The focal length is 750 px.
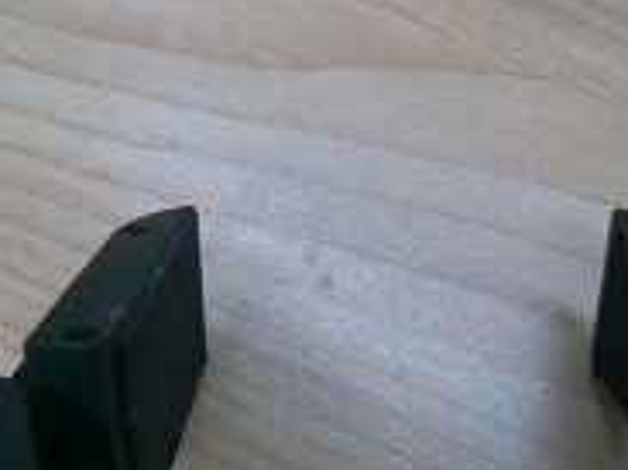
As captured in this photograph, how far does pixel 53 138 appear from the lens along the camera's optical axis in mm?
134

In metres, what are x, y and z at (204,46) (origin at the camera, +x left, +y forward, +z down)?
(0.021, 0.143, -0.036)

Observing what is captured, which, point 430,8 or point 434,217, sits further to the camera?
point 430,8

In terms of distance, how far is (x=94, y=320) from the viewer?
2.72 inches

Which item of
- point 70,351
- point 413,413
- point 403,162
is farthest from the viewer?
point 403,162

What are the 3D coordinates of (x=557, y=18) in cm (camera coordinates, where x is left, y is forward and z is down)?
(-4.7, 14.3, -4.2)

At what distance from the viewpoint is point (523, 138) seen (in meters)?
0.130

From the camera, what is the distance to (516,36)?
5.54 inches

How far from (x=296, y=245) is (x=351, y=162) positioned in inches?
0.72

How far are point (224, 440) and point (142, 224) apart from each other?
35mm

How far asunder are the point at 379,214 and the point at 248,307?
0.087 feet

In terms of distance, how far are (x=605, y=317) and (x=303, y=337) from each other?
0.144 feet

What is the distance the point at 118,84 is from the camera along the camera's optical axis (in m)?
0.139

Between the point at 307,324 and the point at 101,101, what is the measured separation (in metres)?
0.058

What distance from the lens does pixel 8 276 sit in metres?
0.121

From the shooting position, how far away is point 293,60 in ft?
0.460

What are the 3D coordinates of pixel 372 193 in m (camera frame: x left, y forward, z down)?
(-0.010, 0.126, -0.007)

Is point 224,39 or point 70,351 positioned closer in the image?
point 70,351

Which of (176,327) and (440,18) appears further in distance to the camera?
(440,18)

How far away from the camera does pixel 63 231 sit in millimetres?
125

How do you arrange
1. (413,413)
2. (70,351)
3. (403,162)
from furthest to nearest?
(403,162) → (413,413) → (70,351)

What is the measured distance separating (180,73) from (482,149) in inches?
2.25

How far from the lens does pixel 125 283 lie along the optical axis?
0.076 meters
